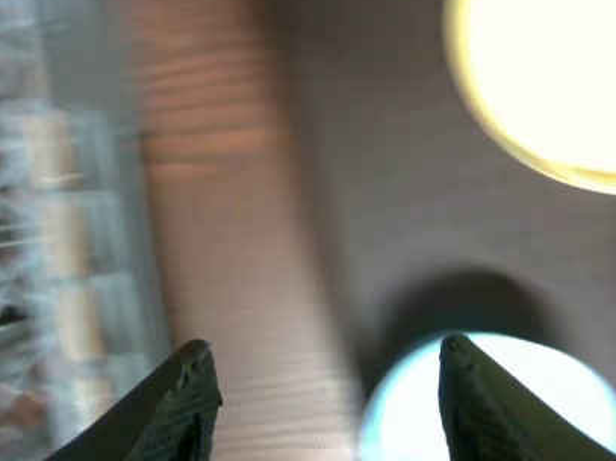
Along the hand's up/down axis, how far is the light blue bowl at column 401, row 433 from the gripper's pointing line?
(A) up: 7 inches
(B) down: 7 inches
B
Distance the end effector must still advance to come level with the light blue bowl?
(A) 5 inches
(B) 7 inches
(C) 10 inches
(D) 14 inches
A
does the gripper need to shift left to line up with the light blue bowl
(A) Yes
(B) No
B
